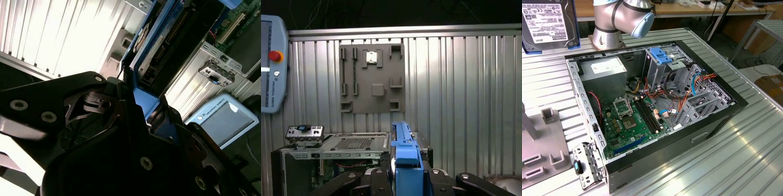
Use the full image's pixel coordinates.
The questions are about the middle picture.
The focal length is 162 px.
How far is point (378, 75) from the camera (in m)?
0.507
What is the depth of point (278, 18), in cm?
47.3
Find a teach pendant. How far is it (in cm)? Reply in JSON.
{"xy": [271, 62], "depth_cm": 47.8}
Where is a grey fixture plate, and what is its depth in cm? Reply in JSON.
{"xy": [372, 77], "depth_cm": 50.8}
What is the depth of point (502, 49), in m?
0.507
